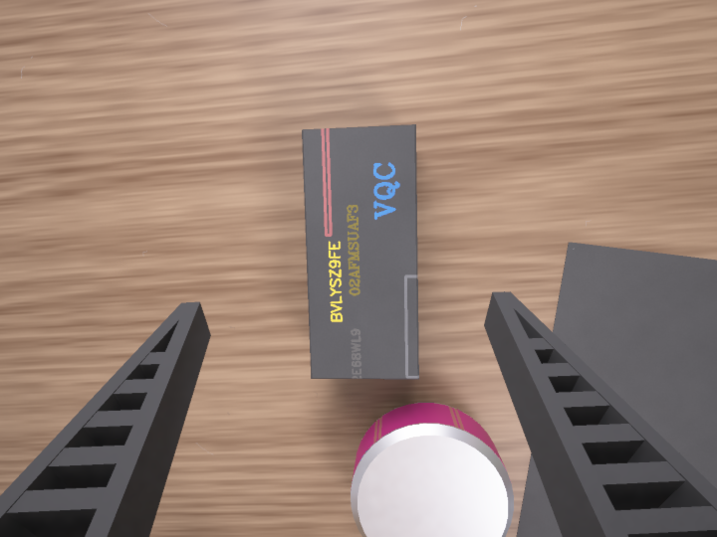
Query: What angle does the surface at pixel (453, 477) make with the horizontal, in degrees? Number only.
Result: 0
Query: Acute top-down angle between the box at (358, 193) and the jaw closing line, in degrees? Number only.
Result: 90
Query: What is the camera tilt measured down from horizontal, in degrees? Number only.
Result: 83
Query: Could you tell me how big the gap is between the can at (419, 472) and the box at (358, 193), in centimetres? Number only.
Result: 3
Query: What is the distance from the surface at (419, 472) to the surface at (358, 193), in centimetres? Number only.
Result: 14
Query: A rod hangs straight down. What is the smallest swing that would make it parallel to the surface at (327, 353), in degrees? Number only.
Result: 90
